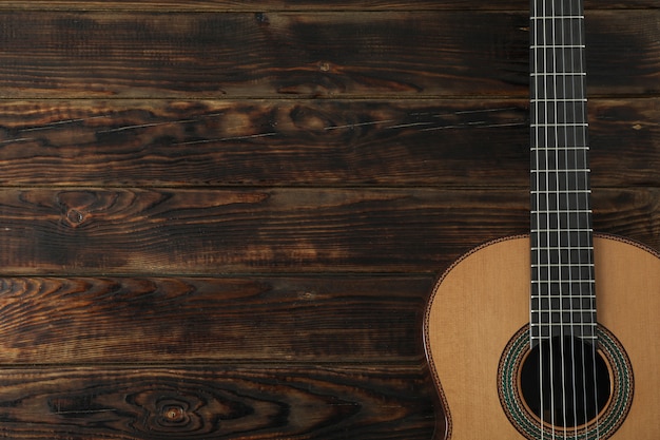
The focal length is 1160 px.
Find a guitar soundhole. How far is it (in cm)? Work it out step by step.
Pixel: (565, 382)
Opposite edges: (530, 350), (598, 414)
Size in the image = sqrt((598 - 530)^2 + (414 - 350)^2) = 93 px
Real size ≈ 9.0 cm
Depth = focal length * real size / size in the image = 1160 * 9.0 / 93 = 112.3 cm
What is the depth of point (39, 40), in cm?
128.3
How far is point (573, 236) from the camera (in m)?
1.133
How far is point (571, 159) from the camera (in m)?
1.143
